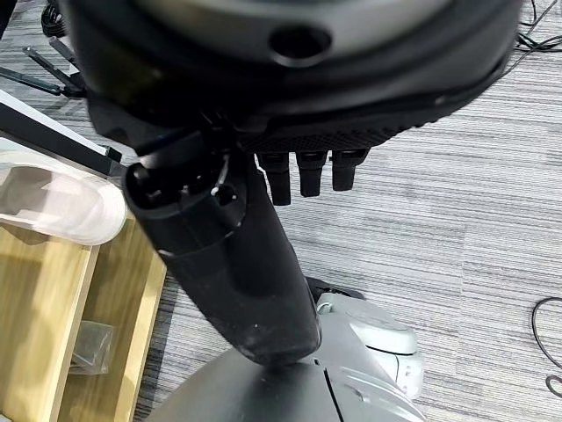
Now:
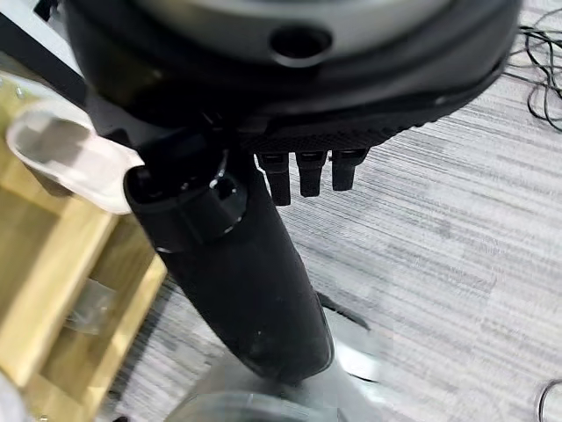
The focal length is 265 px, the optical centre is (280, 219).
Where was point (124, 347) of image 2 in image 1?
[136, 379]
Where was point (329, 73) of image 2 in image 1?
on the gripper
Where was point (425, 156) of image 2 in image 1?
hidden
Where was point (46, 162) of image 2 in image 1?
[15, 213]
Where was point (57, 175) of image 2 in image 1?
[29, 222]
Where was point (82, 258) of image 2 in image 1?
[73, 298]
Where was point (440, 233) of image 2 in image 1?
[406, 196]
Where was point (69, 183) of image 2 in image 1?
[43, 227]
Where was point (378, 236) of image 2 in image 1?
[352, 213]
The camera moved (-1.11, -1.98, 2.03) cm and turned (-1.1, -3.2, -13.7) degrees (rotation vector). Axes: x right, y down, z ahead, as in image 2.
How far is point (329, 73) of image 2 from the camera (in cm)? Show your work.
Match in image 1: it moves with the camera, so can't triangulate
Depth ≈ 4.6 cm
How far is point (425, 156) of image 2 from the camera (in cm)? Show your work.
Match in image 1: hidden, so can't triangulate
Depth ≈ 55.9 cm
